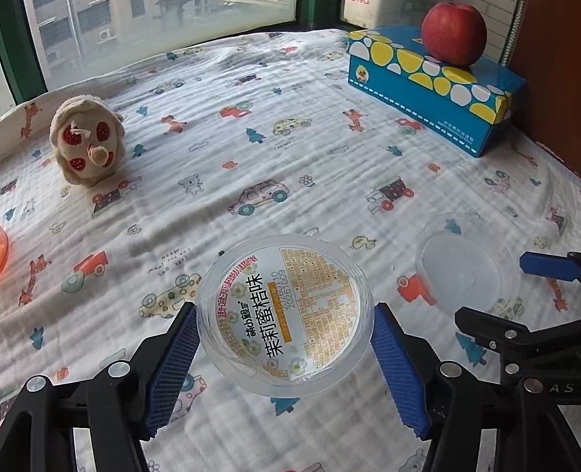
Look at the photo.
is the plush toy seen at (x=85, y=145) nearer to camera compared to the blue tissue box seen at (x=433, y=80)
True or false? true
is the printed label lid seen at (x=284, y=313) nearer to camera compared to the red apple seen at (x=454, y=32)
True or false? true
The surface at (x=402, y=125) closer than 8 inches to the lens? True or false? false
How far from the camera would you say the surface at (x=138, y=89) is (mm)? 387 millimetres
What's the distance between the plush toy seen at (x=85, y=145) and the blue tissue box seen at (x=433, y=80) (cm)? 36.7 centimetres
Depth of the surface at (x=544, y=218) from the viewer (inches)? 10.0 inches
